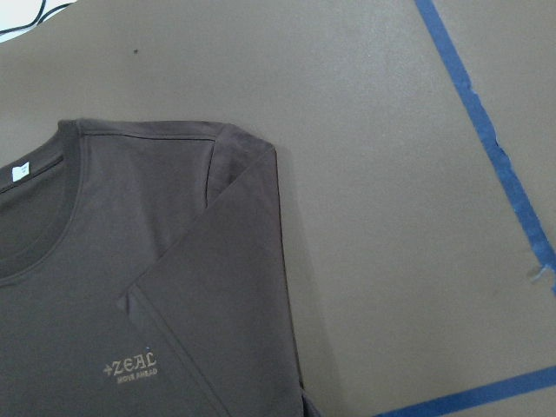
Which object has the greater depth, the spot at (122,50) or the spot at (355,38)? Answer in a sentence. The spot at (122,50) sits farther back.
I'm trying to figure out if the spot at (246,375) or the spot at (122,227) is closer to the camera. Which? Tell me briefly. The spot at (246,375), by the look of it.
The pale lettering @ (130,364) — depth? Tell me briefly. 30.2 centimetres or so.
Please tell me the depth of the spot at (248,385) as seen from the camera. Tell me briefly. Roughly 27.4 centimetres.
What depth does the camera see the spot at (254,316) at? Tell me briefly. Roughly 27.9 centimetres from the viewpoint.
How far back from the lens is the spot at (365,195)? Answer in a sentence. I'd say 27.0 centimetres.
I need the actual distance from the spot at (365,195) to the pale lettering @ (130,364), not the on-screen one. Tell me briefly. Around 21.4 centimetres.
